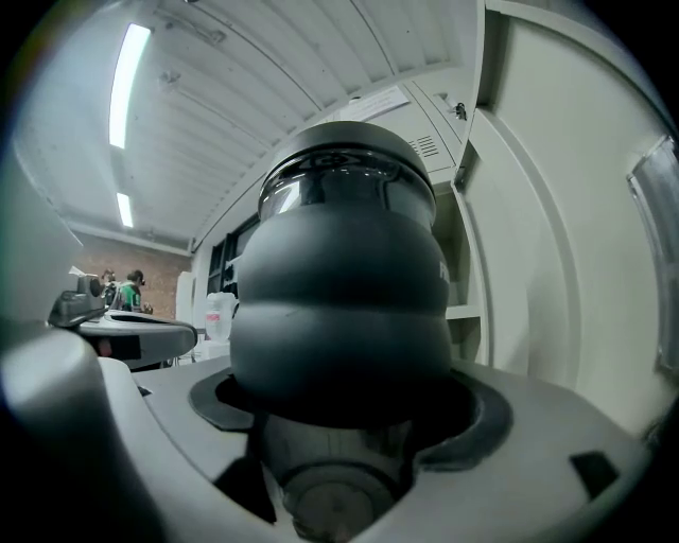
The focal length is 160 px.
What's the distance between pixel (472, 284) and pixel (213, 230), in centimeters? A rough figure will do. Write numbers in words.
Three hundred eighty-eight centimetres
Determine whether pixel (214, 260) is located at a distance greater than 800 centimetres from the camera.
No
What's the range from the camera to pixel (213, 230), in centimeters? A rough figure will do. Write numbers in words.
Two hundred seventy-two centimetres
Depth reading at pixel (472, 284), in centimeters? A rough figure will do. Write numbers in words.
Thirty centimetres
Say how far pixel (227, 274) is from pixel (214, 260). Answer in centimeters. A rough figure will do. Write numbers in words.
One hundred three centimetres
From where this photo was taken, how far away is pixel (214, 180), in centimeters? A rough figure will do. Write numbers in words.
One hundred eighty-six centimetres
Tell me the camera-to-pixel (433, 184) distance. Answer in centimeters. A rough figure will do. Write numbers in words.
Twenty-five centimetres
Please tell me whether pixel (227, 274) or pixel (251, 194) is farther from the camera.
Pixel (227, 274)
